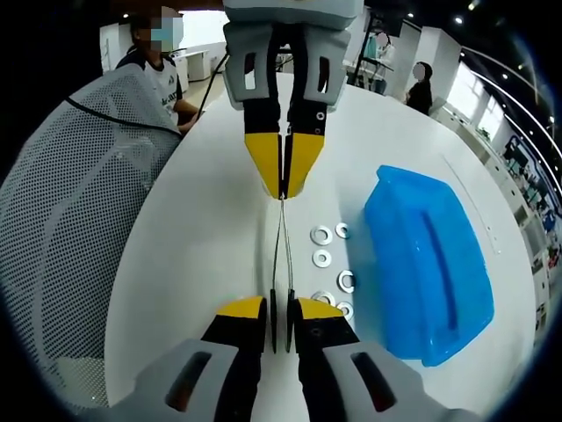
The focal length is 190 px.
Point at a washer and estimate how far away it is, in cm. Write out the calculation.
Pixel: (322, 236)
Opposite edges: (313, 228), (328, 243)
Apparent span = √((328 − 313)² + (243 − 228)²) = 21 px
Actual span ≈ 1.9 cm
Depth = focal length × actual span / apparent span = 190 × 1.9 / 21 = 17.2 cm
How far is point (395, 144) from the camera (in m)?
0.302
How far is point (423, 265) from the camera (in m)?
0.147
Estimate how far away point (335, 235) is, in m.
0.163
